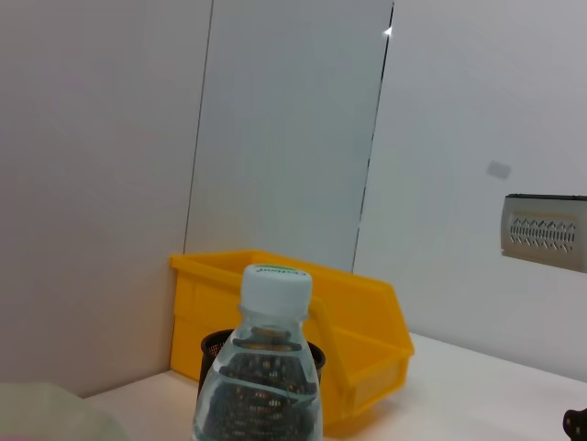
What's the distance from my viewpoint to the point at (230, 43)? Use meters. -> About 0.580 meters.
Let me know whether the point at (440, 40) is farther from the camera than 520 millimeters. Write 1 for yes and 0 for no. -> 1
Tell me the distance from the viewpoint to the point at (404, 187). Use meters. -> About 0.871 meters.
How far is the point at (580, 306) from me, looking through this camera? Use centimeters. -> About 75.2 centimeters.
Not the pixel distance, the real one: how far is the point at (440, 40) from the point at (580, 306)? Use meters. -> About 0.422 meters.
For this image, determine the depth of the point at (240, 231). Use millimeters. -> About 645 millimeters.
